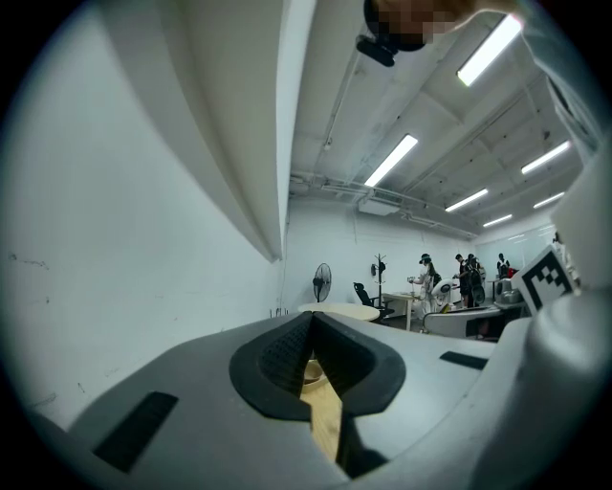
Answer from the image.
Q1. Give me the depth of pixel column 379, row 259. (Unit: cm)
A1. 344.3cm

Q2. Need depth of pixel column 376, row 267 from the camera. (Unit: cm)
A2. 351.4cm

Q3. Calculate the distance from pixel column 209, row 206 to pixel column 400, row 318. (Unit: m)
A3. 4.606m

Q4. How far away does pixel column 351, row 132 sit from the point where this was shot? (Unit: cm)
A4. 184.6cm

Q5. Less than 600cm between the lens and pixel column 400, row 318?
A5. Yes

